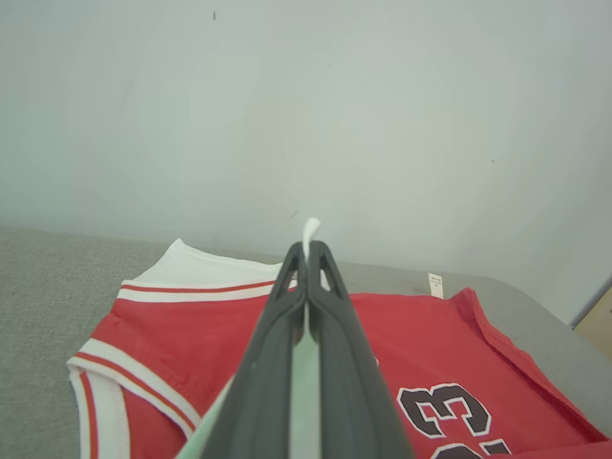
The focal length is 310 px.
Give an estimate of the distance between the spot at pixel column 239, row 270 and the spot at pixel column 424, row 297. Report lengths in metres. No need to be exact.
approximately 0.26 metres
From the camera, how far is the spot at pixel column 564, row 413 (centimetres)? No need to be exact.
approximately 28 centimetres
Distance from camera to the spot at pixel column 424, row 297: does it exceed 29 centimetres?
yes
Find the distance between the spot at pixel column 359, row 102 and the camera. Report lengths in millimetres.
approximately 497 millimetres
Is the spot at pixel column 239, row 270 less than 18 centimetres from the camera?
no
